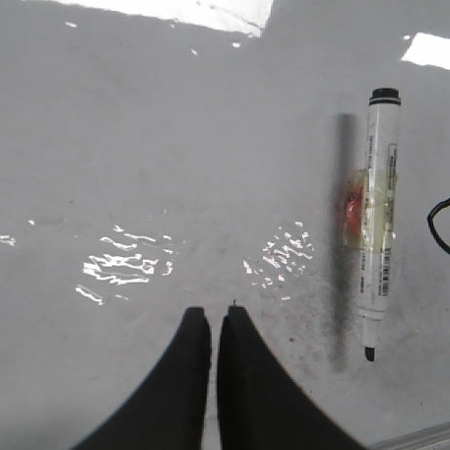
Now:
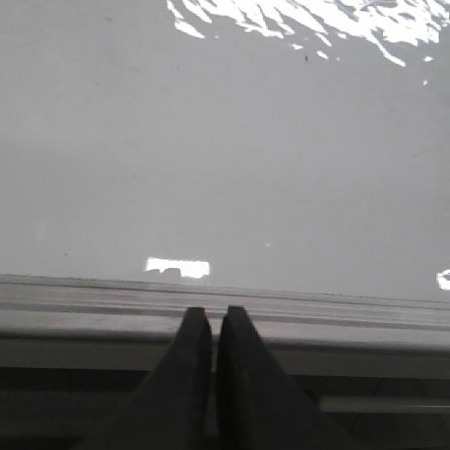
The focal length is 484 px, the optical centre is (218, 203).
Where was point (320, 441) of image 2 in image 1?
on the gripper
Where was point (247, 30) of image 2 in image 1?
out of view
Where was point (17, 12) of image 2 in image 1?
out of view
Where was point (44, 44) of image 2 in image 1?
out of view
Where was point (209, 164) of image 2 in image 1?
out of view
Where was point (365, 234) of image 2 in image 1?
out of view
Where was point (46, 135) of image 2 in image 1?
out of view
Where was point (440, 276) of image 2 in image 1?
out of view
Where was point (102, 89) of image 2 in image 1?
out of view
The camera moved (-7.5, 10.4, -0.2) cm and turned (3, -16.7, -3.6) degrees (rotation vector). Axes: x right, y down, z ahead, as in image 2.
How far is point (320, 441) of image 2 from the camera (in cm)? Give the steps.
In image 1: it moves with the camera, so can't triangulate
Depth by eye ≈ 6.5 cm
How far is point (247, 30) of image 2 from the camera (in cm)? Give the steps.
In image 1: out of view, so can't triangulate
Depth by eye ≈ 19.2 cm
